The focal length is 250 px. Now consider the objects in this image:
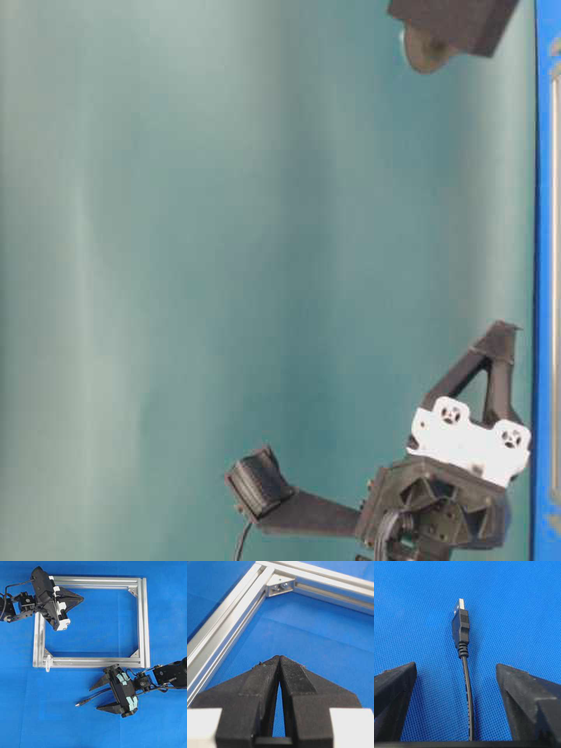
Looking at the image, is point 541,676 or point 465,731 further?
point 541,676

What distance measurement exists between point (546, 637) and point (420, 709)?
0.106m

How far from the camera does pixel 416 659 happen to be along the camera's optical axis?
0.170m

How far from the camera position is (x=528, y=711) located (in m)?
0.103

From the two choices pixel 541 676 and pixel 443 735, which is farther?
pixel 541 676

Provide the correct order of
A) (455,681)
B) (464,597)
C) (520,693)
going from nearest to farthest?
(520,693) → (455,681) → (464,597)

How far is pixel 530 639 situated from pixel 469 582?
7.0 cm

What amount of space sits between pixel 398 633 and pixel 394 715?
71mm

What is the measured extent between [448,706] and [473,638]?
0.054m

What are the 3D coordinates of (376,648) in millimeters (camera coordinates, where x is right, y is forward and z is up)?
(-62, 171, 4)

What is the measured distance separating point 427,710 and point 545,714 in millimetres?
85

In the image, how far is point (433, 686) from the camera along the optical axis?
16.2cm

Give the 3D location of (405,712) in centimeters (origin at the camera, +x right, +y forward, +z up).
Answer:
(-3.4, 13.5, -3.1)

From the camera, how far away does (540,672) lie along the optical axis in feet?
0.578

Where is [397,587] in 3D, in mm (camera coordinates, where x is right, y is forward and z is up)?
(-56, 199, 53)

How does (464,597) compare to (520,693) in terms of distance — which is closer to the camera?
(520,693)

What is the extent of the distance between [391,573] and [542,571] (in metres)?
0.130

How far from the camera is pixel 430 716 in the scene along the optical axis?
0.153 meters

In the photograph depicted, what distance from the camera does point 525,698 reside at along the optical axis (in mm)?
110

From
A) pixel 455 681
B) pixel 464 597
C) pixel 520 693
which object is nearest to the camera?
pixel 520 693

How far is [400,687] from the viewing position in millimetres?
125

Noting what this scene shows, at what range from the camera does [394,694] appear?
11.7 cm

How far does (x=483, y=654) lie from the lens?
0.584ft
